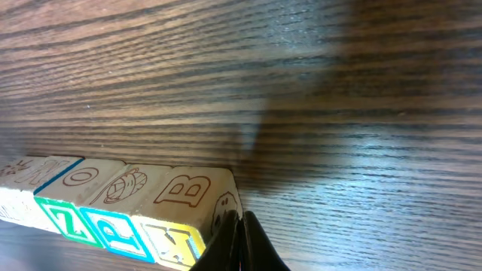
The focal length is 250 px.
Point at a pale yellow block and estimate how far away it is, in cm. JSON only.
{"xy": [19, 187], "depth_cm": 12.0}
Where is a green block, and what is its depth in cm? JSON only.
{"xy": [62, 213], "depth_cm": 11.0}
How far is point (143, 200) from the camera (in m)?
0.10
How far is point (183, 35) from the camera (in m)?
0.08
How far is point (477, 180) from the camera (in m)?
0.07
